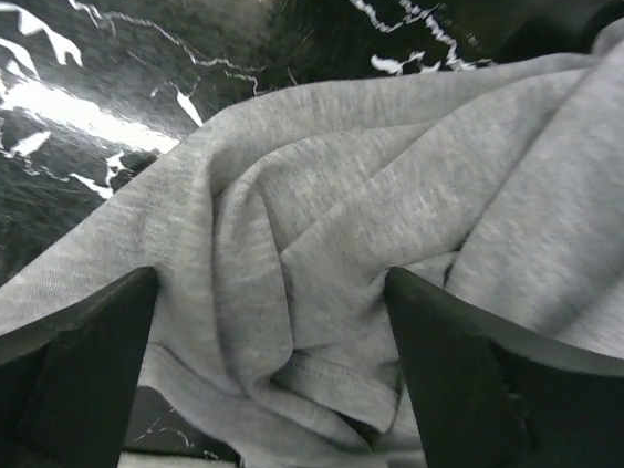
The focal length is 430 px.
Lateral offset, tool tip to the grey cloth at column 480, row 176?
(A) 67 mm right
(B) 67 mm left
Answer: (A) 67 mm right
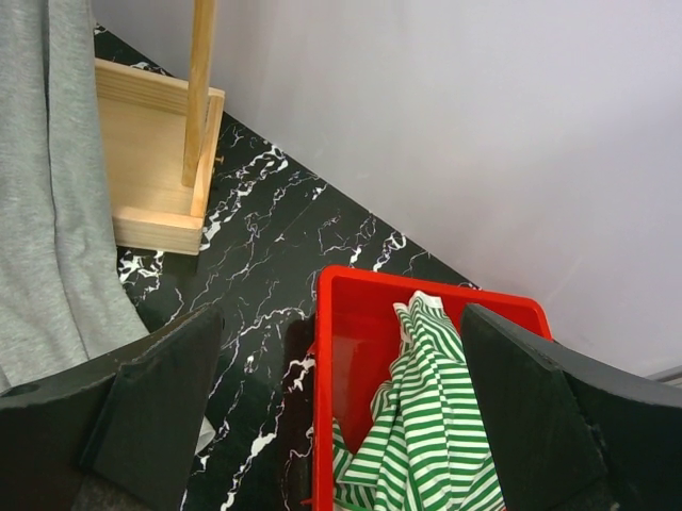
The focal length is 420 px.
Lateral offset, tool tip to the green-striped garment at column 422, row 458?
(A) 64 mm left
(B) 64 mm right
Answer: (B) 64 mm right
